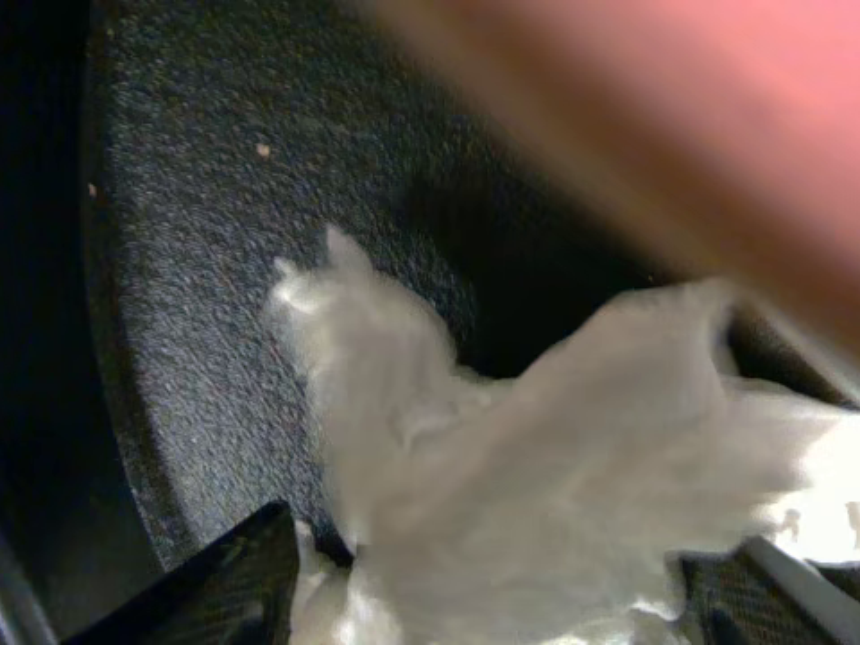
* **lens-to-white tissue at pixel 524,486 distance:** 3.2 inches
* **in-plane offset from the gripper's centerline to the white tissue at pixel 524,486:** 0.2 inches right, then 0.6 inches up
